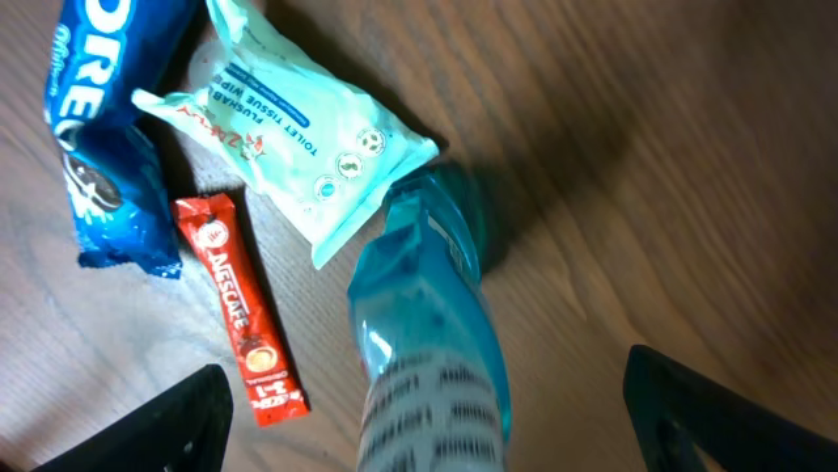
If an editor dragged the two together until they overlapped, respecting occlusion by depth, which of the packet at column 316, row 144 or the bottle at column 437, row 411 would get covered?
the packet
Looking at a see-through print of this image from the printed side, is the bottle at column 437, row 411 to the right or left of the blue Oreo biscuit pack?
right
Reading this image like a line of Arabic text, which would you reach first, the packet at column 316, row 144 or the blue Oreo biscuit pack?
the packet
